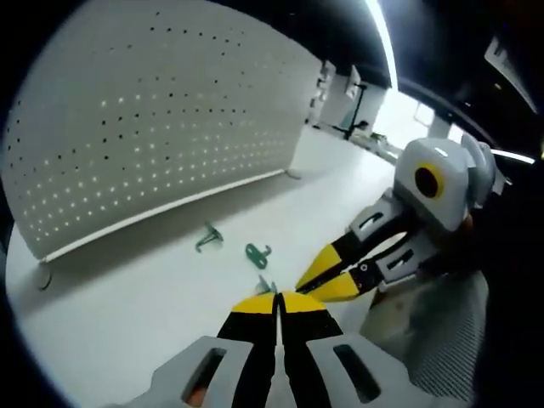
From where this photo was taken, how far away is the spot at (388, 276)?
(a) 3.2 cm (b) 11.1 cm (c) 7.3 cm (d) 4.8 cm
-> (b) 11.1 cm
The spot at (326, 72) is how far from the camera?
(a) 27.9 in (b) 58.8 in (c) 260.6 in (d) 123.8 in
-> (d) 123.8 in
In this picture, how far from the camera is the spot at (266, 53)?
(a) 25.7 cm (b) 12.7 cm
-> (a) 25.7 cm
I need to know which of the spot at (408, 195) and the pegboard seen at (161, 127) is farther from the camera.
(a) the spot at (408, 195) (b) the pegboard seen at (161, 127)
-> (b) the pegboard seen at (161, 127)
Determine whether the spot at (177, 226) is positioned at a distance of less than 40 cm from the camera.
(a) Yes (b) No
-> (a) Yes
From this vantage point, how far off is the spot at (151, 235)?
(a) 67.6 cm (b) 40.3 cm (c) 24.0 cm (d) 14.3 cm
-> (c) 24.0 cm
